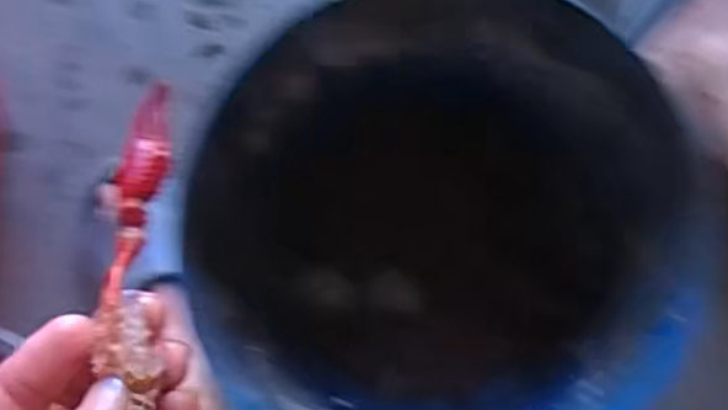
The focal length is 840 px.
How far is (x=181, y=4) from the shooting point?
2.327 feet

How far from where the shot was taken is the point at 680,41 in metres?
0.587

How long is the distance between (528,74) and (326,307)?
0.761ft

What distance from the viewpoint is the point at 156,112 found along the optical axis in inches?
11.91

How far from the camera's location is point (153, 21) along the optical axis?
0.711m

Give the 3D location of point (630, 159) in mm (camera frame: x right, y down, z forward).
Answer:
(137, -23, 449)

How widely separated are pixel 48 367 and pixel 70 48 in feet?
1.690

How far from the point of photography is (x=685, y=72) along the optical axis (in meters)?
0.562

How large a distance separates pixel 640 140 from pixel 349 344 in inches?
11.37

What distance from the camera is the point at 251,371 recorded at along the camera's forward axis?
460mm

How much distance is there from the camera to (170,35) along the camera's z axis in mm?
705

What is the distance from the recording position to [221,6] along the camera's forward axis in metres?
0.704

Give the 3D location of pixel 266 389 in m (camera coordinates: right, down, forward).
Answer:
(-0.054, 0.102, 0.453)

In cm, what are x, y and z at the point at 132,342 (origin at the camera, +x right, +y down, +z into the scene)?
(-7.0, 4.2, 24.7)

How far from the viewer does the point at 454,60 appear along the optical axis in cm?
56.3

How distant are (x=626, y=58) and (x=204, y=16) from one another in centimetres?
40.6
